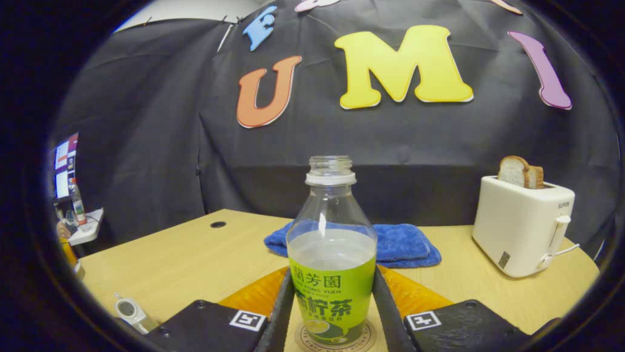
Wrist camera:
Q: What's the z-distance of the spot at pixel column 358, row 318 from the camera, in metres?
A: I'd say 0.107 m.
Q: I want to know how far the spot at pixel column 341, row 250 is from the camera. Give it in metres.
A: That's 0.099 m.
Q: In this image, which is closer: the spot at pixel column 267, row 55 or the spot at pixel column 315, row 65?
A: Should be the spot at pixel column 315, row 65.
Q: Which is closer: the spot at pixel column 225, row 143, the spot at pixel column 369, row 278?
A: The spot at pixel column 369, row 278 is nearer the lens.
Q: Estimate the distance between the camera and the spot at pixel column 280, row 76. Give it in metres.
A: It's 0.639 m away.
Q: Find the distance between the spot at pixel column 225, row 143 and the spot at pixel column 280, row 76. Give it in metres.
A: Around 0.392 m, point to point.
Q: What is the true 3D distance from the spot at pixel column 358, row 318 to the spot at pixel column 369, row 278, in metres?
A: About 0.049 m apart.
